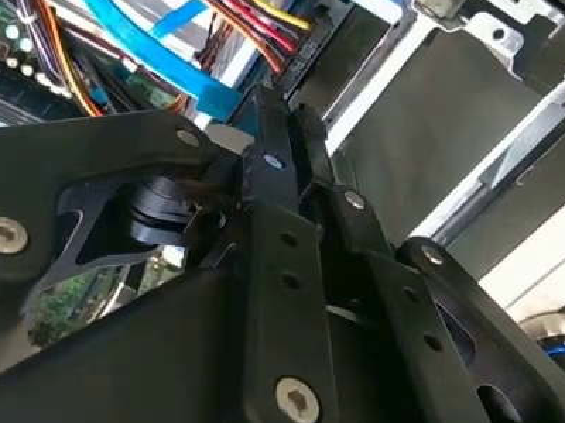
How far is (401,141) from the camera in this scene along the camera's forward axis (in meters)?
0.28

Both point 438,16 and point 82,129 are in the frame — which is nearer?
point 82,129

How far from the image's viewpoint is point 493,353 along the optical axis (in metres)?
0.11

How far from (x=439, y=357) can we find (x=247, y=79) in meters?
0.12

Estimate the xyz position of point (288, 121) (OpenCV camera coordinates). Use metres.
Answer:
(0.002, -0.026, 0.158)

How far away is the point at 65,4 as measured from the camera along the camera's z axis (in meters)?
0.30

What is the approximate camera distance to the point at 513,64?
0.538ft

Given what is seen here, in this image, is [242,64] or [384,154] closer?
[242,64]

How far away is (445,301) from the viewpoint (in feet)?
0.38

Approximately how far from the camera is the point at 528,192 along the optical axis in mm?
171

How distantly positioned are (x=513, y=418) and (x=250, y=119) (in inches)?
3.43

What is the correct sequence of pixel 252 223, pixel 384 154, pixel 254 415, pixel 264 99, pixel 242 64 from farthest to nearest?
pixel 384 154 > pixel 242 64 > pixel 264 99 > pixel 252 223 > pixel 254 415

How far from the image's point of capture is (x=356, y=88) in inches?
6.83

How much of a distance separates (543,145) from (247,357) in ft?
0.42

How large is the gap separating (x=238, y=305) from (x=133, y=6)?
0.27 m

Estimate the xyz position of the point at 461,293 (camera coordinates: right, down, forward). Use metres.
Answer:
(0.035, 0.016, 0.116)

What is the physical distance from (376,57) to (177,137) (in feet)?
0.27

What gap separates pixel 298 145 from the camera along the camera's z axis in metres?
0.15

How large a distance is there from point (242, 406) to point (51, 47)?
0.23 metres

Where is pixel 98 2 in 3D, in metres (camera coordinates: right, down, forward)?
(-0.053, -0.060, 0.152)

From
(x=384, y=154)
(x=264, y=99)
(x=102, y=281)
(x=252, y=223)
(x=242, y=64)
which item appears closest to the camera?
(x=252, y=223)

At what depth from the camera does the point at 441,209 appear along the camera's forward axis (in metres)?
0.18

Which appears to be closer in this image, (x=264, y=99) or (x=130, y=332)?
(x=130, y=332)
